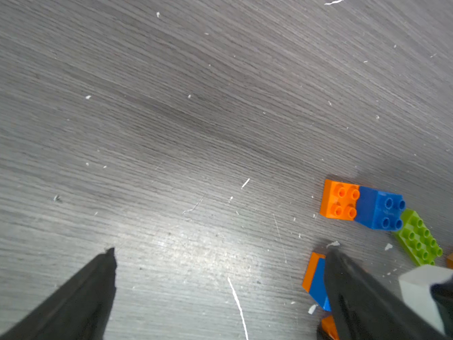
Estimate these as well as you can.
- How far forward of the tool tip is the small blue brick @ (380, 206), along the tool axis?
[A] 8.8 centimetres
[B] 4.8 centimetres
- A
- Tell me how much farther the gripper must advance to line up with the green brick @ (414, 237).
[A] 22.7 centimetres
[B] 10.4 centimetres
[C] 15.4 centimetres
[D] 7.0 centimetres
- B
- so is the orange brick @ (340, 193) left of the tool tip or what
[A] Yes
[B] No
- B
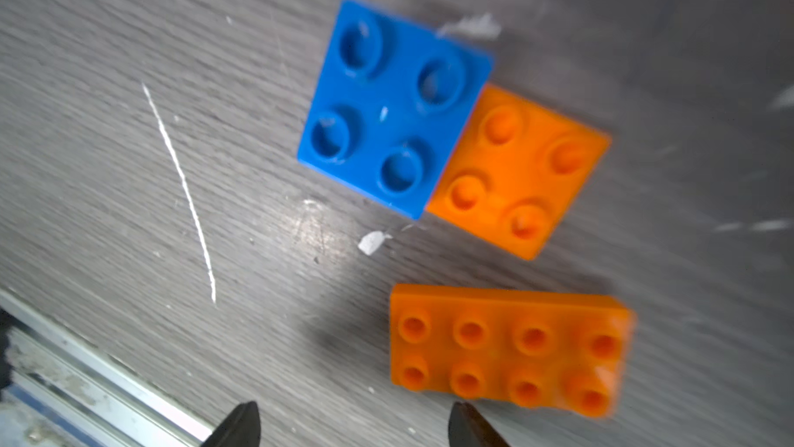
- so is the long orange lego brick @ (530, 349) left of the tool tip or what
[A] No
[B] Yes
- A
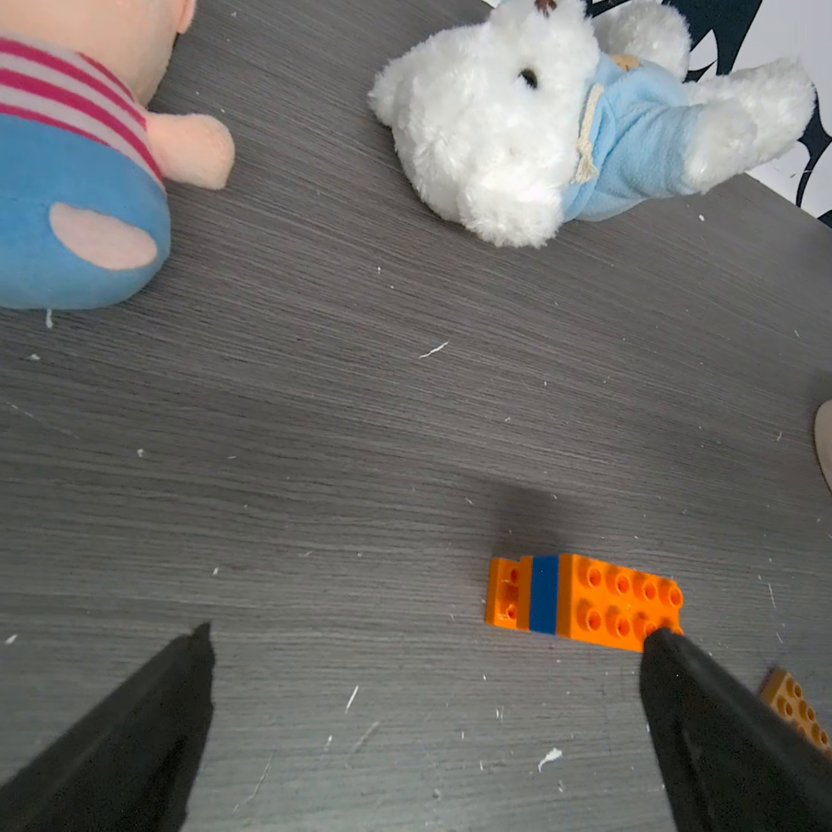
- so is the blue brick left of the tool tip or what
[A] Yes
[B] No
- B
